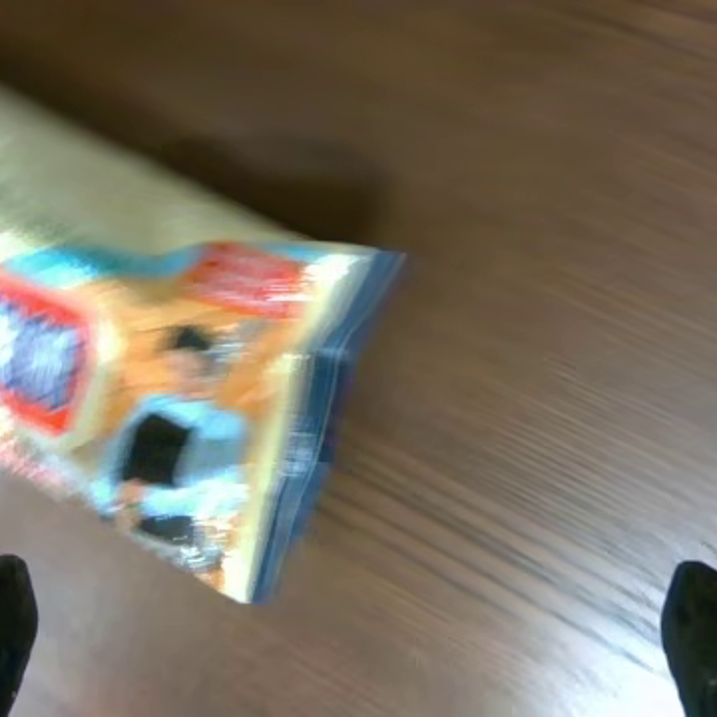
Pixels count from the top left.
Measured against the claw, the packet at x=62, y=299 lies left.
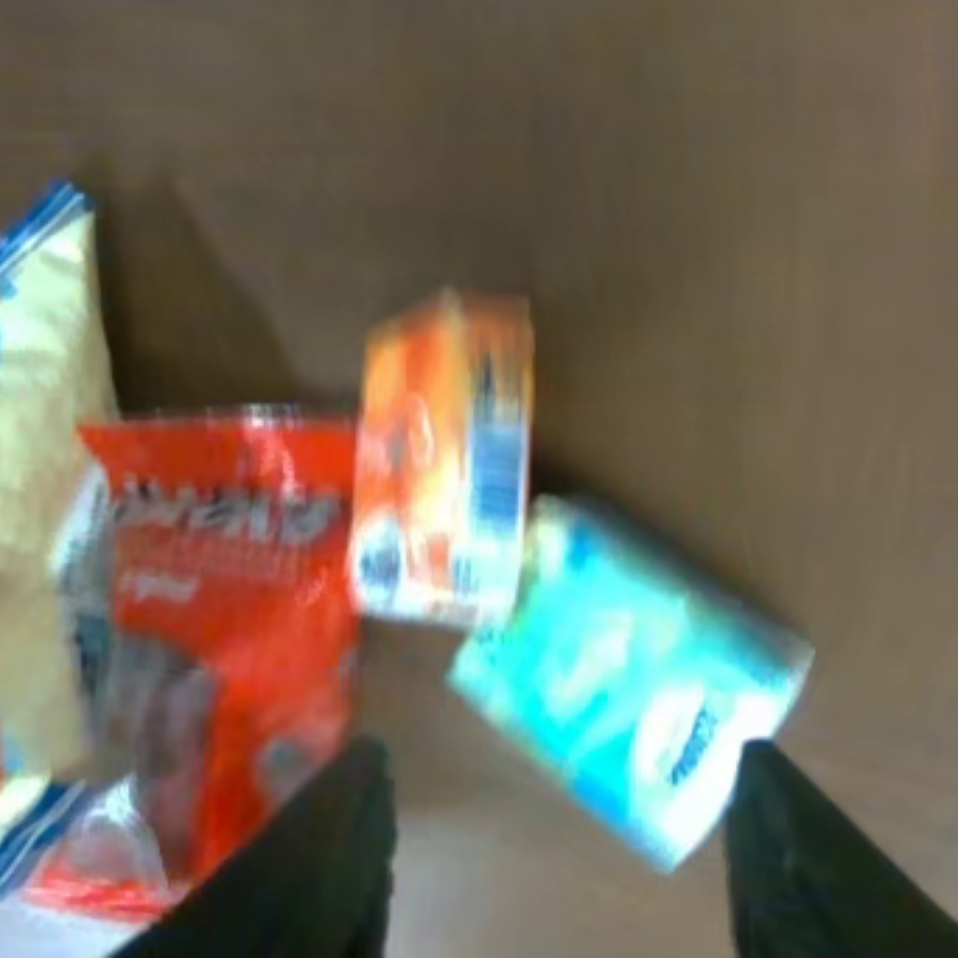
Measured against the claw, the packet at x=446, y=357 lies left.
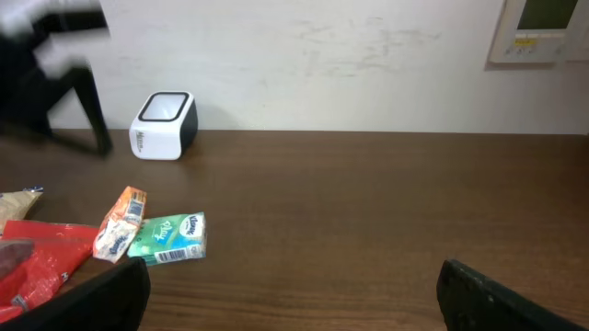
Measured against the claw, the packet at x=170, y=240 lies left.
